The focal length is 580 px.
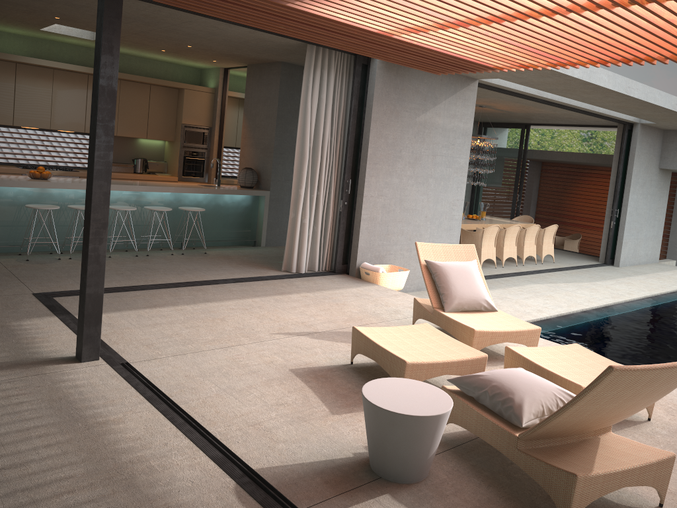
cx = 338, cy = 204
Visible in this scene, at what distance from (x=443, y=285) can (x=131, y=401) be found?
9.78 ft

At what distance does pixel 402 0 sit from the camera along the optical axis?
4.43 meters

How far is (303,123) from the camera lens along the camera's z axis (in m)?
7.49

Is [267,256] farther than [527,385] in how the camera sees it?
Yes

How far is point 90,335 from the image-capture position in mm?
4002

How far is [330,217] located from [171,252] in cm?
231

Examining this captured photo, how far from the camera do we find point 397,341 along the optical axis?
4327 millimetres

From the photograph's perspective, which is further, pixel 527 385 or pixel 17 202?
pixel 17 202

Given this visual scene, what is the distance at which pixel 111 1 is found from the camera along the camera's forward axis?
3806 millimetres

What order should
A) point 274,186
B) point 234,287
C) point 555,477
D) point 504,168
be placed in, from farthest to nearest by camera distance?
point 504,168, point 274,186, point 234,287, point 555,477

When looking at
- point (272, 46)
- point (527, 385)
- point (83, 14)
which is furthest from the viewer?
point (272, 46)

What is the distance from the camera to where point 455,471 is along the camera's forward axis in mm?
3081

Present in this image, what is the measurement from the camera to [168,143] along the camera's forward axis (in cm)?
1079

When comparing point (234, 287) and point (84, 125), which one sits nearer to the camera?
point (234, 287)

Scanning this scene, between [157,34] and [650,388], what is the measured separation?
7155 mm

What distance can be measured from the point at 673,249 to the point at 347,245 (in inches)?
489

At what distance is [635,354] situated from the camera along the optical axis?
6.63m

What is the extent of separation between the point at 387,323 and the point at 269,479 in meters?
3.03

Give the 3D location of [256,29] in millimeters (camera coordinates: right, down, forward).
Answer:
(-940, -2004, 6674)

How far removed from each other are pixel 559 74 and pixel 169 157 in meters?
6.79

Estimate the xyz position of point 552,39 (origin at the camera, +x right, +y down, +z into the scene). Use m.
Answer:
(1.86, -1.44, 5.07)

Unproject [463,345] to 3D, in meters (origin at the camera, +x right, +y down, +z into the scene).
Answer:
(0.93, 1.05, 4.35)

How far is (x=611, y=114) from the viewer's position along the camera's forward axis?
12.1 meters
